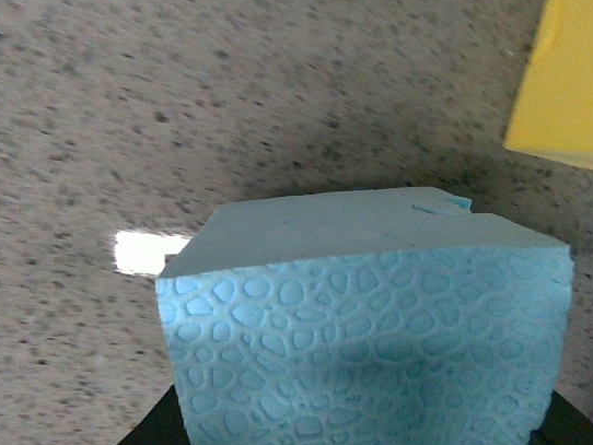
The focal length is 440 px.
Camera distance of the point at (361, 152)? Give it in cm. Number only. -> 12.0
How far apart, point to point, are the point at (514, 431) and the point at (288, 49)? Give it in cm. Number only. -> 9.9
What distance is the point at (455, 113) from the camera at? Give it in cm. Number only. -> 11.8
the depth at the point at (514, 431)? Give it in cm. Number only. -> 6.5
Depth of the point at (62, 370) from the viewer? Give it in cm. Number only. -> 13.5
